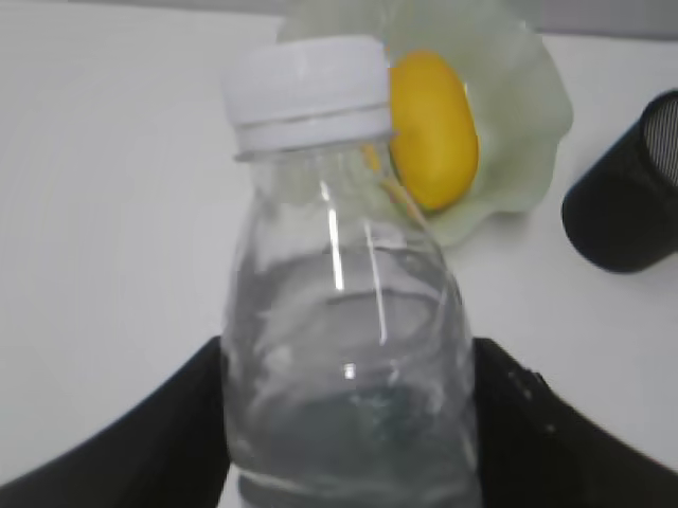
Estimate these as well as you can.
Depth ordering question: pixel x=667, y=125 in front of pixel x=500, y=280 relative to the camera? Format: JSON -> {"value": true}
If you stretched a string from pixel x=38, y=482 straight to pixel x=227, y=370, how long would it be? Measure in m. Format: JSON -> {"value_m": 0.042}
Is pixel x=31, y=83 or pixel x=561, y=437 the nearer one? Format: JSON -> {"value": "pixel x=561, y=437"}
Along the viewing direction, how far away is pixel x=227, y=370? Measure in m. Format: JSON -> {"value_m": 0.105}
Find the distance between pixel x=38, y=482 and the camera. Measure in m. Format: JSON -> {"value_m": 0.066}
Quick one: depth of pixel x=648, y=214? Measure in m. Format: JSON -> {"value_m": 0.313}
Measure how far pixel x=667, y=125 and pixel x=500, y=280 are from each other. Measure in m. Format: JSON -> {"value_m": 0.139}
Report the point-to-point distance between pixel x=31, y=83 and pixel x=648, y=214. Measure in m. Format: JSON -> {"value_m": 0.430}
